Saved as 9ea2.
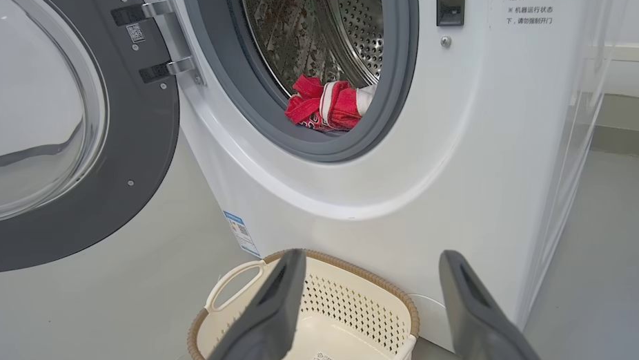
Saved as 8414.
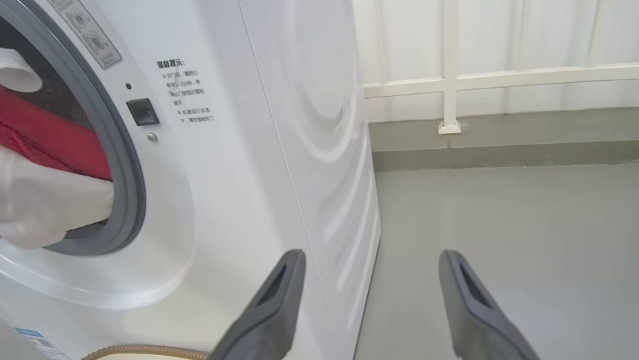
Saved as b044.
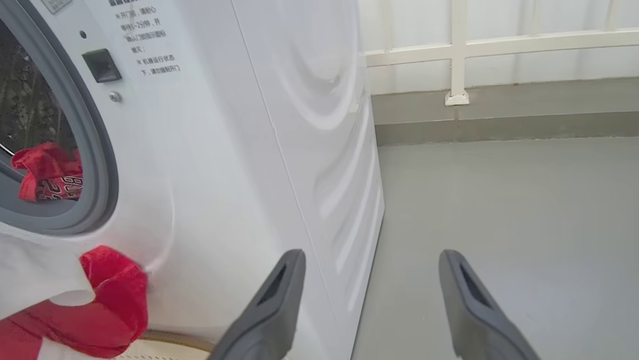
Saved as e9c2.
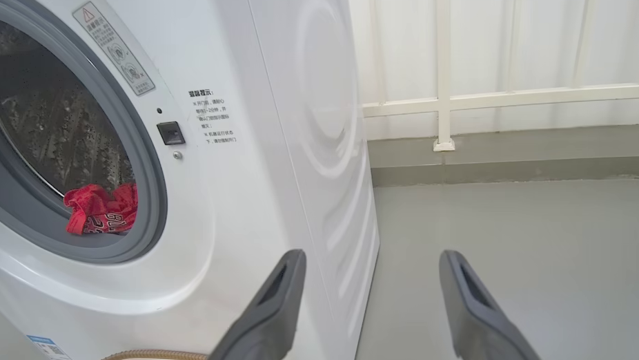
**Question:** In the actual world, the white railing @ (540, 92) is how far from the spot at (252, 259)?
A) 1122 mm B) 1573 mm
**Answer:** A

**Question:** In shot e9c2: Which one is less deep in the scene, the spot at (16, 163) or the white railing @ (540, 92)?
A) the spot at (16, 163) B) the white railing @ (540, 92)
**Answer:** A

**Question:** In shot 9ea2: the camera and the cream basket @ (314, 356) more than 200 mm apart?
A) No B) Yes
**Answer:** B

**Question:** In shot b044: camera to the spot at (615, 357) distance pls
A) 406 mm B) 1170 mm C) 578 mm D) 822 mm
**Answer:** A

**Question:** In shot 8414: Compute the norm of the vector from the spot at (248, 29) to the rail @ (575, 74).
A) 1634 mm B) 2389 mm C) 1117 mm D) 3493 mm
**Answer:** C

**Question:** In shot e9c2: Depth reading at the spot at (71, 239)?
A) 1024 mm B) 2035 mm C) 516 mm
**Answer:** C

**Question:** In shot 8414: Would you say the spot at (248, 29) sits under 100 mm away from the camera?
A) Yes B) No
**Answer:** B

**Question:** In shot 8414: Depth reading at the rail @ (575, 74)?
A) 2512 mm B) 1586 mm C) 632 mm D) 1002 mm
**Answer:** D

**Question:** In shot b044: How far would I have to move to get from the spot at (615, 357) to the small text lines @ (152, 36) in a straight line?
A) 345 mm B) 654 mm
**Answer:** B

